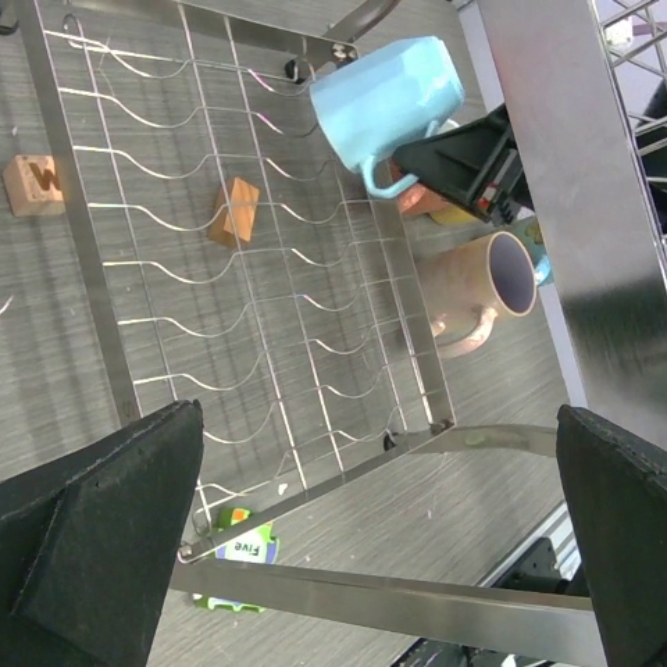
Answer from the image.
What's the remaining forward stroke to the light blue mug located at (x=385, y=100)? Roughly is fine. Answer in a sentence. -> The axial distance from the jaws to the light blue mug located at (x=385, y=100) is 35 centimeters.
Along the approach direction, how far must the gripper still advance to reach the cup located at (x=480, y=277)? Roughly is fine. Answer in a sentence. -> To be level with the cup located at (x=480, y=277), the gripper must still advance 33 centimeters.
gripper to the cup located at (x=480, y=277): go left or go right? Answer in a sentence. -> Relative to the end effector, the cup located at (x=480, y=277) falls on the right.
